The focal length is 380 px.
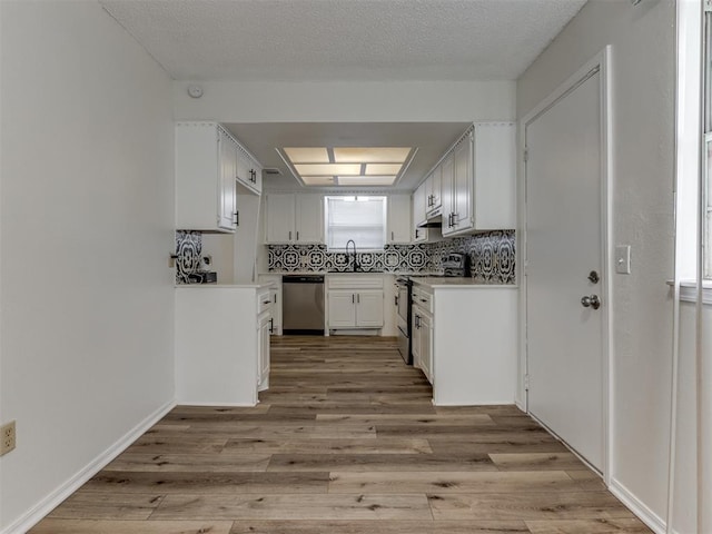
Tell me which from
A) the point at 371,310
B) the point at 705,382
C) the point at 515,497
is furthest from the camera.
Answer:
the point at 371,310

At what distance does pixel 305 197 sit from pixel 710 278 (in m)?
5.02

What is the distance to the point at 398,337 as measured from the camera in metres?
4.97

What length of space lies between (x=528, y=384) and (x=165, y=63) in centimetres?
344

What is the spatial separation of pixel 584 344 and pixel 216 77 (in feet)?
10.1

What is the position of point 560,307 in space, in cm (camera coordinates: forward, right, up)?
(234, 124, -25)

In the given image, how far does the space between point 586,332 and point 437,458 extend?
1067 millimetres

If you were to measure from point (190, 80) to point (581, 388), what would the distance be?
3.38 m

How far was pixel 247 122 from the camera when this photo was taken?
2986 millimetres

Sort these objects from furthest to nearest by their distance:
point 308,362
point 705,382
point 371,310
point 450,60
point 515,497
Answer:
1. point 371,310
2. point 308,362
3. point 450,60
4. point 515,497
5. point 705,382

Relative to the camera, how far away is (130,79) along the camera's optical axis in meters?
2.37

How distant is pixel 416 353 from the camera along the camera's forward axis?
12.7ft

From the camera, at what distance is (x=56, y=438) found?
1741 mm

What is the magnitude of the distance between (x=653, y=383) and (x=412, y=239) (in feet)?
14.4

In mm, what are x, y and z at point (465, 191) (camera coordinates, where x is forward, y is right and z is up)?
(3197, 910, 624)

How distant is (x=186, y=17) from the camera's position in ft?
7.16

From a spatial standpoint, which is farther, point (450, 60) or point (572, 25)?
point (450, 60)

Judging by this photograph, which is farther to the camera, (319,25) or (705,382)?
(319,25)

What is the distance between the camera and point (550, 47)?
246cm

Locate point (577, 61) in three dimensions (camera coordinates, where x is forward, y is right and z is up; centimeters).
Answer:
(217, 125, 116)

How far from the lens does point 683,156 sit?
1.46 meters

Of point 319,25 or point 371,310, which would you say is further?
point 371,310

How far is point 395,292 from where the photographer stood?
18.1ft
